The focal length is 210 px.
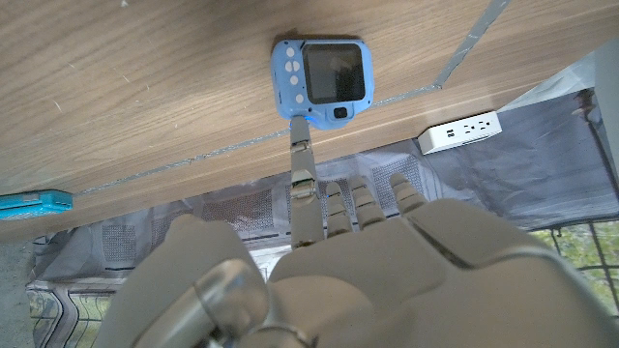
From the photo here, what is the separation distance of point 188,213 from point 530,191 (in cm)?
84.5

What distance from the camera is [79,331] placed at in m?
0.629

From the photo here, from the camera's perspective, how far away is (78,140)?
0.739ft

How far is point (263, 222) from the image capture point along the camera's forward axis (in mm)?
551

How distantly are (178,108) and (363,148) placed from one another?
41.7 centimetres

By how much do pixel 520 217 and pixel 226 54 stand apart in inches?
24.32

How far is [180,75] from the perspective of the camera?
0.169 m

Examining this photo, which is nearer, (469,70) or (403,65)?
(403,65)

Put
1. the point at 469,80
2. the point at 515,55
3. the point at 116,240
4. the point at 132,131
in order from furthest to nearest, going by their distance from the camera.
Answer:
1. the point at 116,240
2. the point at 469,80
3. the point at 515,55
4. the point at 132,131

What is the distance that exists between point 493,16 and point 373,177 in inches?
15.73

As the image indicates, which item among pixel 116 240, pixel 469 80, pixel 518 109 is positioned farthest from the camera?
pixel 116 240

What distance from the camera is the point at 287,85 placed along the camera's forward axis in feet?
0.485

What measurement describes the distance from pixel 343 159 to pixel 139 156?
443mm

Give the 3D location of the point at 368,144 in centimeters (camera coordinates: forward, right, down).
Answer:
(50.5, 15.1, -7.6)

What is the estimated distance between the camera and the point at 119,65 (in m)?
0.148

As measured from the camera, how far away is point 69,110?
18.0 cm

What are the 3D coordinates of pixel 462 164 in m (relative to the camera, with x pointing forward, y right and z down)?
(0.513, 0.377, -0.032)

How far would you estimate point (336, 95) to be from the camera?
0.156 meters

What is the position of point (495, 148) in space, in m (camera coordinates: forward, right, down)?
(0.502, 0.446, -0.067)

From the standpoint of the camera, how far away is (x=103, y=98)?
0.574ft

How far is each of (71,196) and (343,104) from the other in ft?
1.631

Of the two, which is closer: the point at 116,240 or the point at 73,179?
the point at 73,179

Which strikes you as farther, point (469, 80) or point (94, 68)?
point (469, 80)
